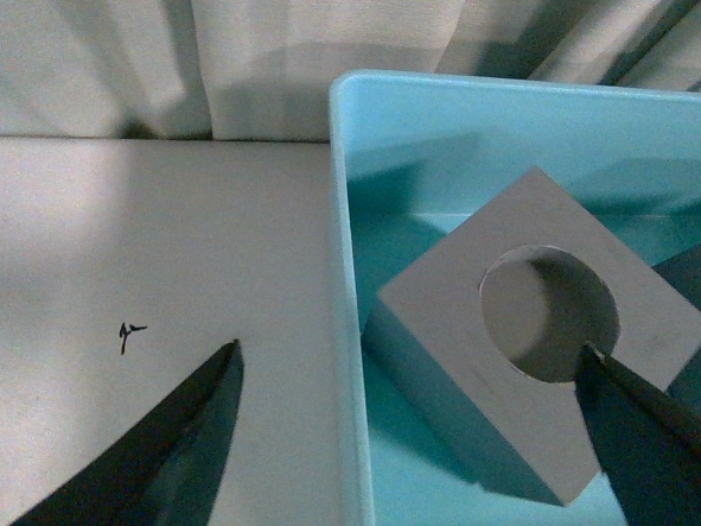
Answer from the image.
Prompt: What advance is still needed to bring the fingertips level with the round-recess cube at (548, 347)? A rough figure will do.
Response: Around 53 mm forward.

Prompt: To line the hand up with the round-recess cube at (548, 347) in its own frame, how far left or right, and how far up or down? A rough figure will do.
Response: Move the gripper 61 mm to the right and 47 mm down.

